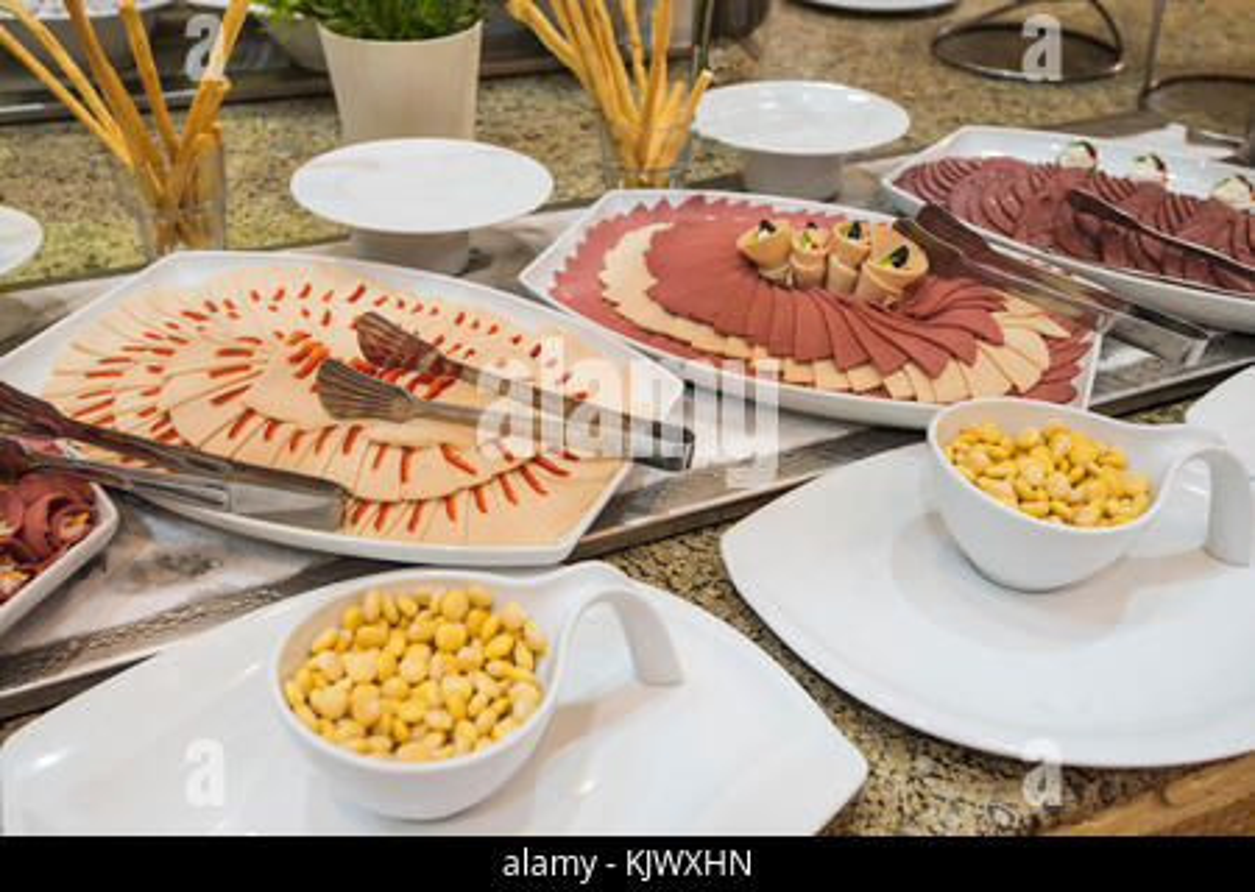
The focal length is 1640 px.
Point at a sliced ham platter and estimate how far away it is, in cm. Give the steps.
Position in the image: (804, 305)
Edge pixels: (542, 255), (1089, 372)
Size in pixels = sqrt((1089 - 542)^2 + (372 - 255)^2) = 559 px
True size ≈ 39.6 cm
Distance from the camera = focal length * true size / size in pixels = 1640 * 39.6 / 559 = 116.2 cm
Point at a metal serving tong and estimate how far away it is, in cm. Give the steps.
Position in the image: (495, 419)
Edge pixels: (324, 360), (690, 450)
Size in pixels = sqrt((690 - 324)^2 + (450 - 360)^2) = 377 px
True size ≈ 23.3 cm
Distance from the camera = focal length * true size / size in pixels = 1640 * 23.3 / 377 = 101.4 cm
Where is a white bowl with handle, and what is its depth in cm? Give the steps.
Position in the image: (514, 748)
Edge pixels: (302, 754), (651, 609)
Size in pixels = sqrt((651 - 302)^2 + (754 - 609)^2) = 378 px
True size ≈ 18.5 cm
Distance from the camera = focal length * true size / size in pixels = 1640 * 18.5 / 378 = 80.3 cm
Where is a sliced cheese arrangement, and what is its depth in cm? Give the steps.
Position in the image: (277, 413)
Edge pixels: (76, 335), (617, 464)
Size in pixels = sqrt((617 - 76)^2 + (464 - 335)^2) = 556 px
True size ≈ 35.1 cm
Distance from the camera = focal length * true size / size in pixels = 1640 * 35.1 / 556 = 103.5 cm
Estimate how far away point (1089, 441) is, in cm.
98.8
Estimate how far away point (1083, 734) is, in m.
0.895
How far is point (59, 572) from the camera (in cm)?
91.2
